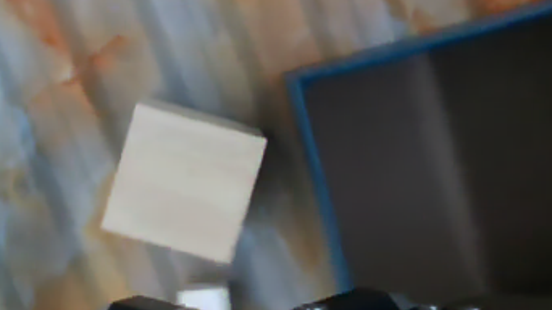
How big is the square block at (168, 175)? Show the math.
Real size ≈ 6.2 cm
Endpoints: (119, 161), (250, 199)
Size in the image = √((250 - 119)² + (199 - 161)²) = 136 px
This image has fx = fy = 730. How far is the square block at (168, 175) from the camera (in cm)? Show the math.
Depth = focal length · real size / size in the image = 730 · 6.2 / 136 = 33.3 cm
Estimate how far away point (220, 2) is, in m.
0.371
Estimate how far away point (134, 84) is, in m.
0.374
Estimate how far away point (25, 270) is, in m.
0.382
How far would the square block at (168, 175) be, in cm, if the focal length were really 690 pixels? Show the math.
Depth = focal length · real size / size in the image = 690 · 6.2 / 136 = 31.5 cm
